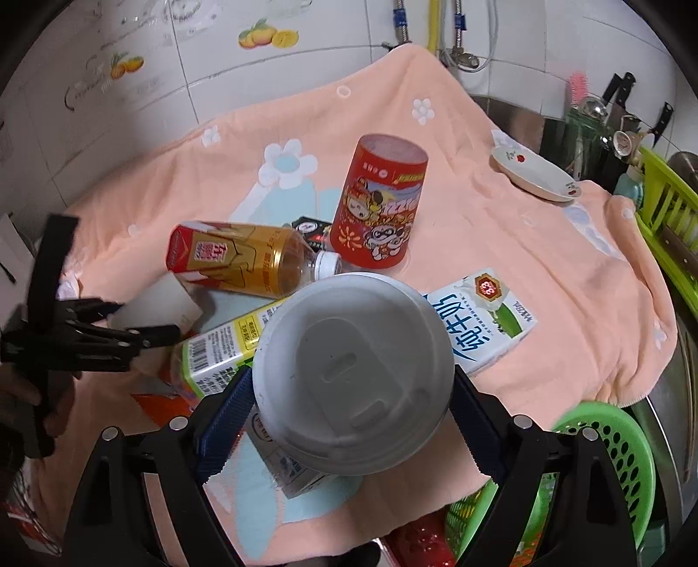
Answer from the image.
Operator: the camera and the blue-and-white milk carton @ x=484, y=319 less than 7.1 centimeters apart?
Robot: no
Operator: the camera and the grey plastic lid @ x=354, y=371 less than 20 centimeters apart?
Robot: yes
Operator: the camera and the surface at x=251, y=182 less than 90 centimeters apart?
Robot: yes
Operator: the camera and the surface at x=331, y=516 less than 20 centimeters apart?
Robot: yes
